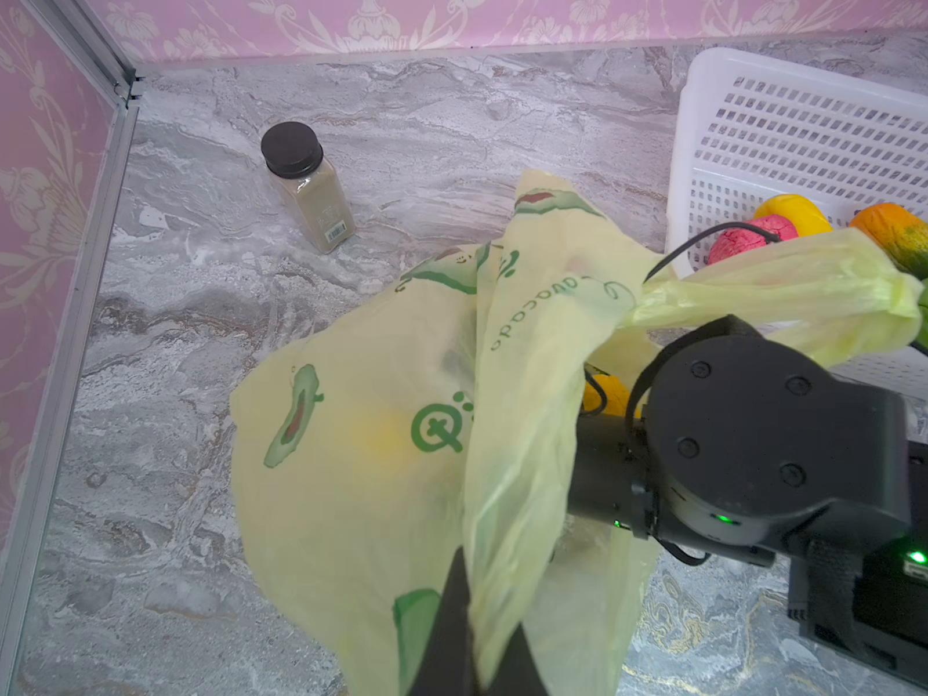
After the small bottle at (x=298, y=165) and the yellow pepper at (x=790, y=206) trade places, the small bottle at (x=298, y=165) ends up on which side of where it started in the image, left or right?
=> Right.
If the small bottle at (x=298, y=165) and the yellow pepper at (x=790, y=206) were packed into a tray keeping their left-to-right order from the photo, which end would the small bottle at (x=298, y=165) go in, left or right?
=> Left.
